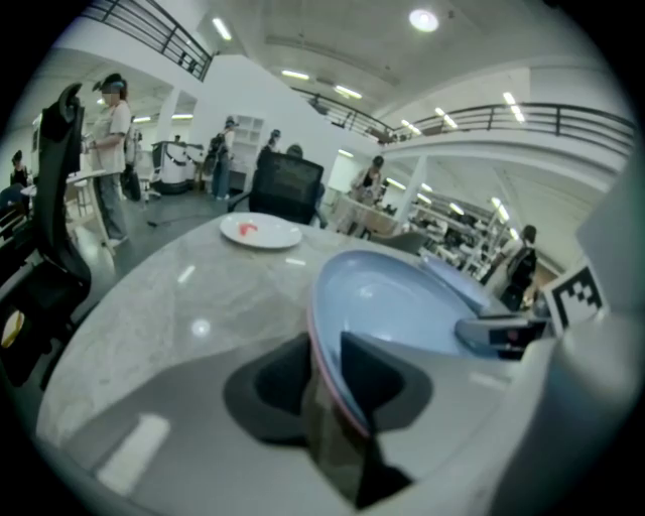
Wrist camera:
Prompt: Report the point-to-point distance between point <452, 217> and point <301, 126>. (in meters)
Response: Approx. 3.64 m.

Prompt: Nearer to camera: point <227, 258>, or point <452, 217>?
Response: Point <227, 258>.

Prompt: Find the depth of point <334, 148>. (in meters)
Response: Approx. 3.26 m.

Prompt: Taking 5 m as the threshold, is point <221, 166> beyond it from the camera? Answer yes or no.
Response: No.

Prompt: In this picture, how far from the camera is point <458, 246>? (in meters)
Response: Approx. 1.99 m.

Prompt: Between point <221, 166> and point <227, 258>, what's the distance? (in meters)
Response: Approx. 3.27 m.

